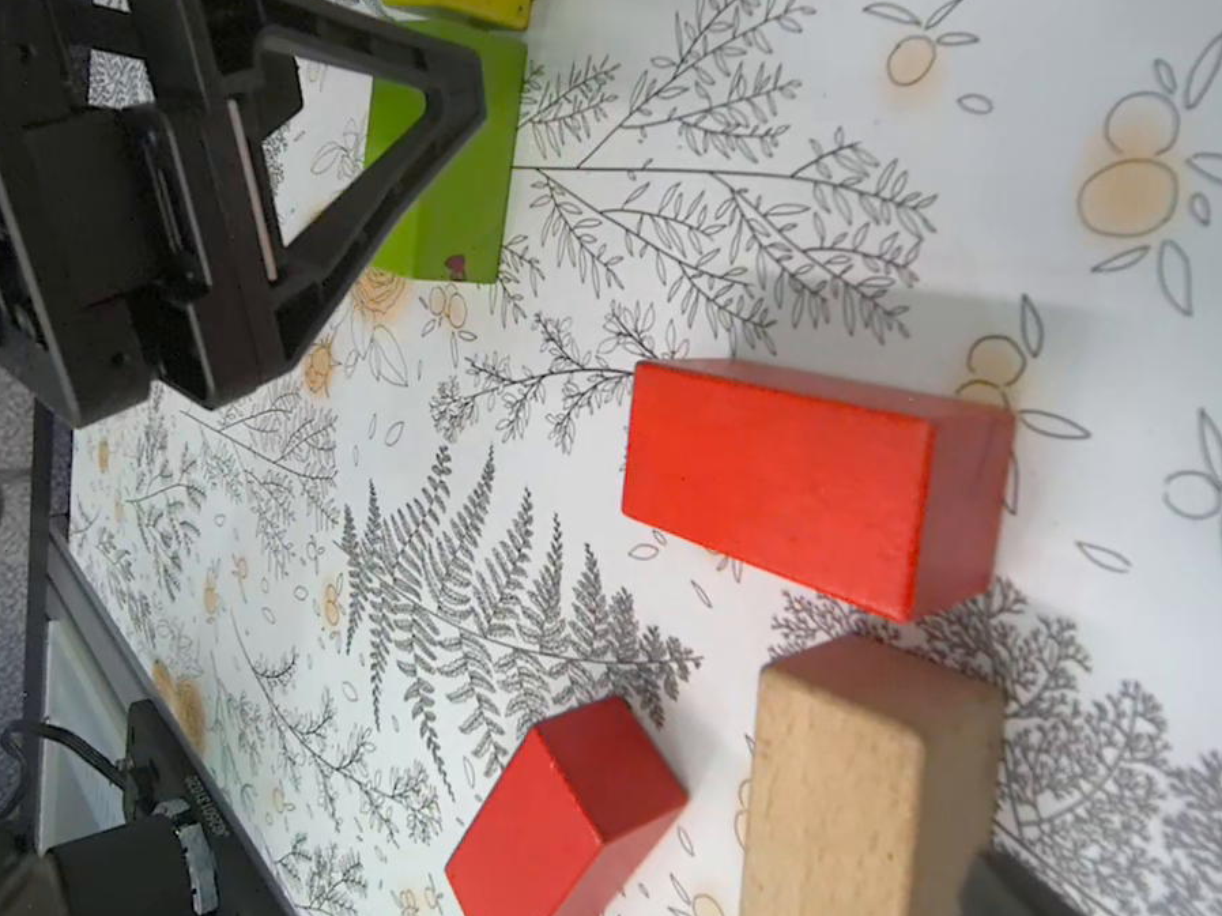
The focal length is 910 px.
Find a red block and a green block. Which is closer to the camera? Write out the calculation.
Red block: at (833, 481), depth ≈ 14.5 cm
Green block: at (444, 242), depth ≈ 24.2 cm
Comparison: 14.5 < 24.2
Closer to the camera: red block
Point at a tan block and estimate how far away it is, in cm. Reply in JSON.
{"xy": [879, 735], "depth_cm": 14.0}
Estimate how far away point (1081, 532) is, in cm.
14.4
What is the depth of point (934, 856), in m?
0.141
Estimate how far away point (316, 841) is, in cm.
34.5
